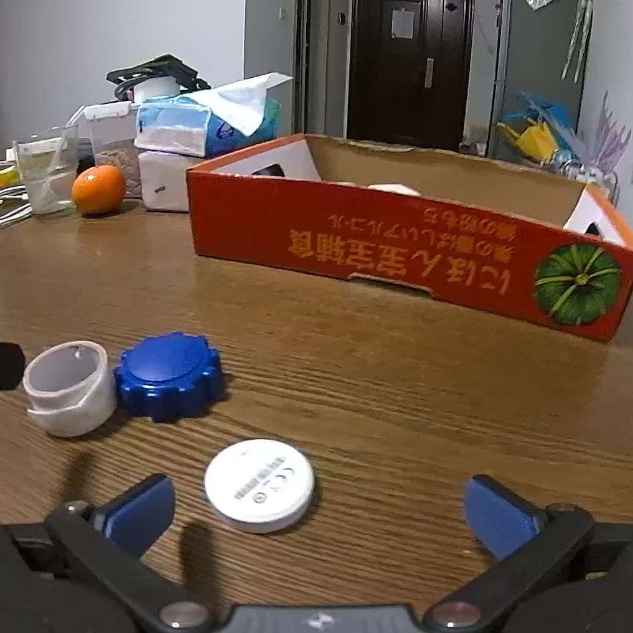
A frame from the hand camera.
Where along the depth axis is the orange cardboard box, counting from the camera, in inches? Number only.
11
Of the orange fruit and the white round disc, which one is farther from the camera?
orange fruit
